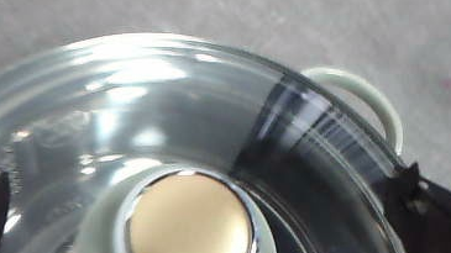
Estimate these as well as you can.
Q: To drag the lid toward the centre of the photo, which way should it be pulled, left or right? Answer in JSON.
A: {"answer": "right"}
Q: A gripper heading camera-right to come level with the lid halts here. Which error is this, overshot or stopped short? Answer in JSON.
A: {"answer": "overshot"}
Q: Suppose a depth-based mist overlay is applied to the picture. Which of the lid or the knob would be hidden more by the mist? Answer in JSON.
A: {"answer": "the lid"}
